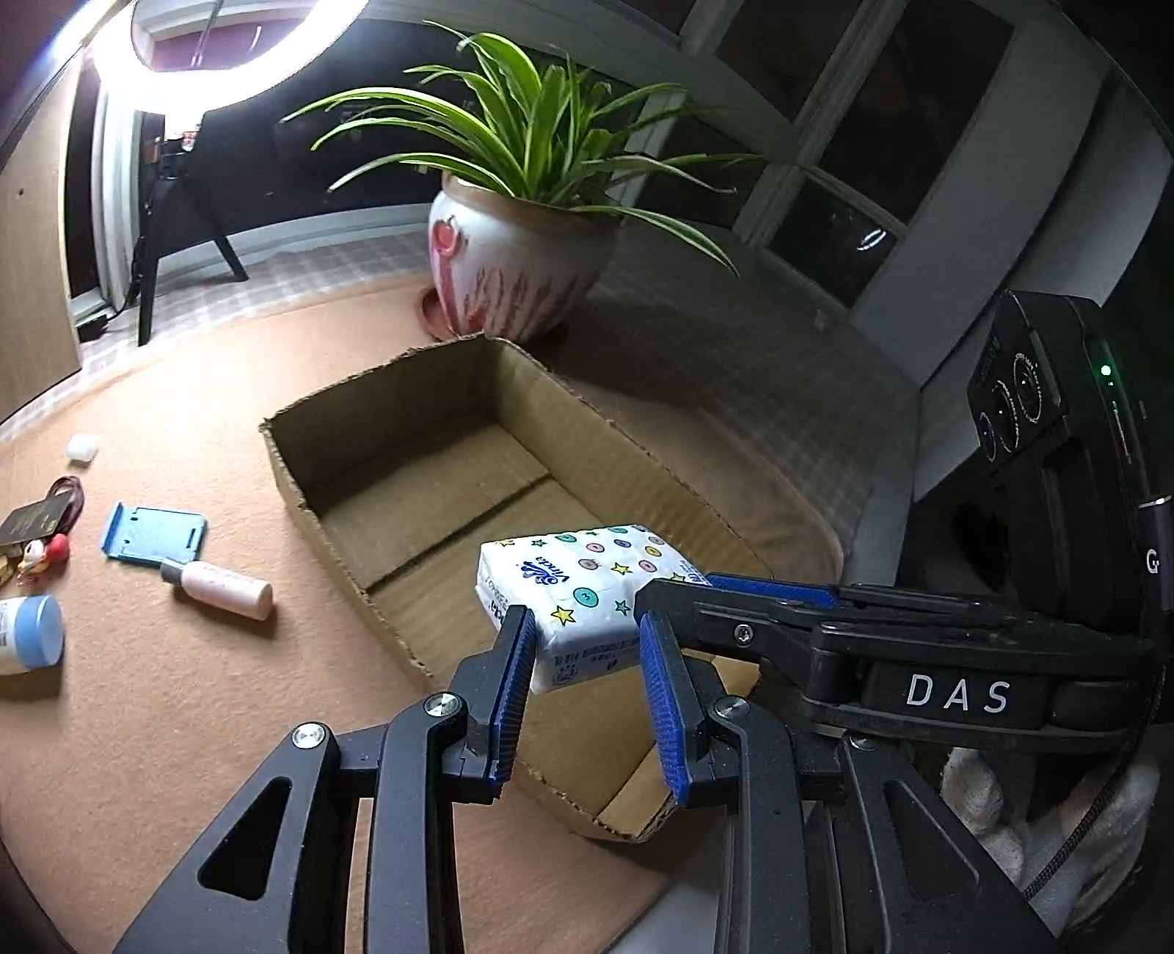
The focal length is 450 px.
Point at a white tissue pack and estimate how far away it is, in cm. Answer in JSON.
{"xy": [580, 581], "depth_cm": 13.8}
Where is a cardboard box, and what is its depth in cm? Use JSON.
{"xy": [450, 448], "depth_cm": 29.0}
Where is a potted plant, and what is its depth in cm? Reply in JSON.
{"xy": [523, 220], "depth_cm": 26.7}
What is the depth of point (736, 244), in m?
1.203
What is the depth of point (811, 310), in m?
1.011
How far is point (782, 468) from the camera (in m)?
0.439
